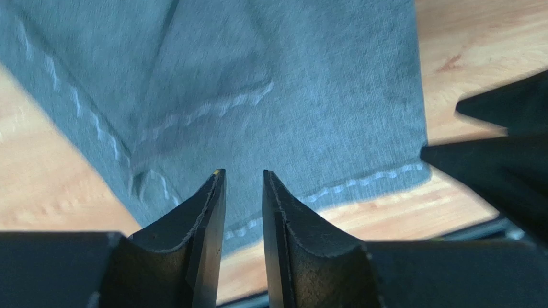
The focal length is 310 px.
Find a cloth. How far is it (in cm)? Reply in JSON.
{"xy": [199, 67], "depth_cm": 21.1}
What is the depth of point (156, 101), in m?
0.216
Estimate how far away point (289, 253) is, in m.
0.065
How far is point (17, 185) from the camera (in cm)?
22.2
